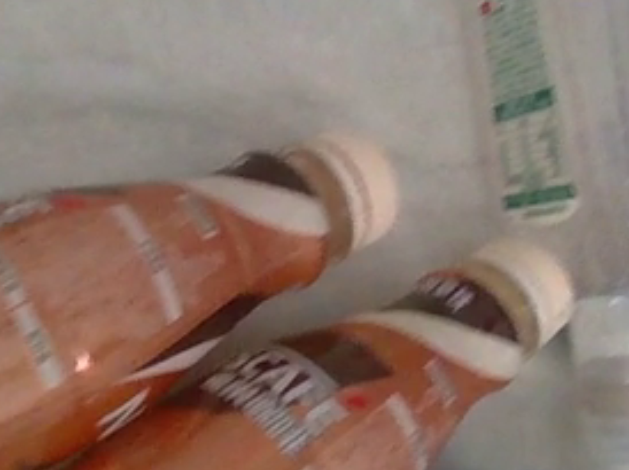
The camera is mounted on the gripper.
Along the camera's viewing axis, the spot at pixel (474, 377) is 23.4 centimetres out.
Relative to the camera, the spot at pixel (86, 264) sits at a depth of 18.0 centimetres.
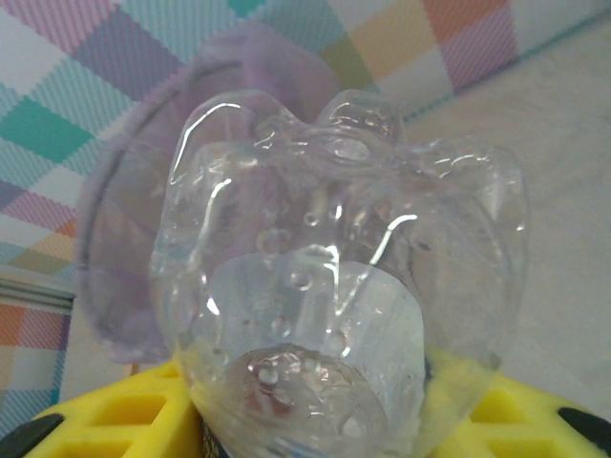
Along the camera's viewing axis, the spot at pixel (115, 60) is 42.4 centimetres out.
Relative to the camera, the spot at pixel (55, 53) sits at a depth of 40.7 centimetres.
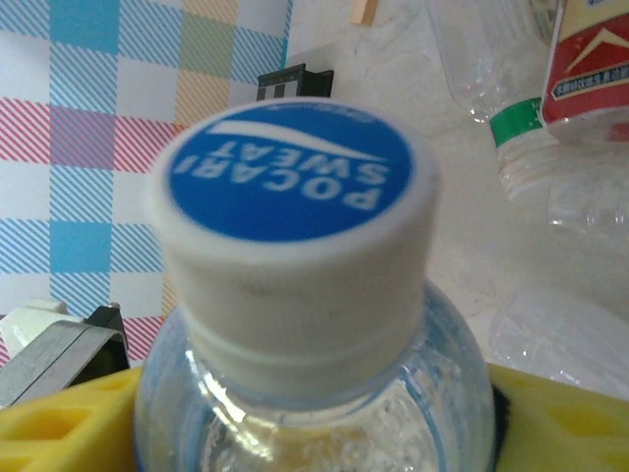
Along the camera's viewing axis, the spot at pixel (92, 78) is 57.3 centimetres out.
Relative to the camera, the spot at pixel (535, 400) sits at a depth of 7.0 centimetres.
